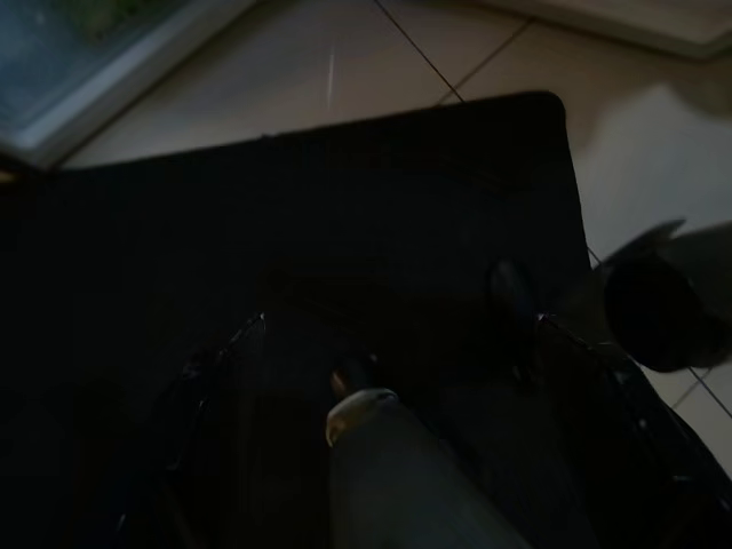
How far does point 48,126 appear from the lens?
543 millimetres

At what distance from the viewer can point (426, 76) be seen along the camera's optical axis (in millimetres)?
697

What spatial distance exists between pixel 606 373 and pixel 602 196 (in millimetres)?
718

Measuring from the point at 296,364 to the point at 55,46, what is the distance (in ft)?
1.55

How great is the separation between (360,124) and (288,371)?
1.231ft

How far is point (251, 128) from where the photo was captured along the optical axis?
66.0cm

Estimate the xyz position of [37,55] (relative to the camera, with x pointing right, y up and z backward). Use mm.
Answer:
(-366, 242, -498)

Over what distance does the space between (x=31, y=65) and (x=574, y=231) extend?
73.5cm

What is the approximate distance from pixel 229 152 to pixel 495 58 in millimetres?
435

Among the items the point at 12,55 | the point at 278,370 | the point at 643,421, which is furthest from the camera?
the point at 278,370

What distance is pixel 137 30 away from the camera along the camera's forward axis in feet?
1.77

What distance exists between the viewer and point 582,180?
0.70 m

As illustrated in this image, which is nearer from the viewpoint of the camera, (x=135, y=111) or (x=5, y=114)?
(x=5, y=114)

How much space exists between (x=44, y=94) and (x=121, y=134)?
11.3 cm

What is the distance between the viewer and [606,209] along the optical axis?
27.64 inches

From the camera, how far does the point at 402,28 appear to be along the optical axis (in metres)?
0.70

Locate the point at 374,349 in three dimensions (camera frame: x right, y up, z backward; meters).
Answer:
(0.009, -0.106, -0.647)

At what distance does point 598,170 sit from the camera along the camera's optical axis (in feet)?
2.33

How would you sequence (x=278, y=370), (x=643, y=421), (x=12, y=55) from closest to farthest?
(x=643, y=421)
(x=12, y=55)
(x=278, y=370)

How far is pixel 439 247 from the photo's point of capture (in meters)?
0.67

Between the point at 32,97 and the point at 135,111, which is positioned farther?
the point at 135,111

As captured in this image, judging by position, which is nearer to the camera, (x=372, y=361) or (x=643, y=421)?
(x=643, y=421)

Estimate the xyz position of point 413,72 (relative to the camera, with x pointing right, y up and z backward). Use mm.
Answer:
(70, 309, -696)
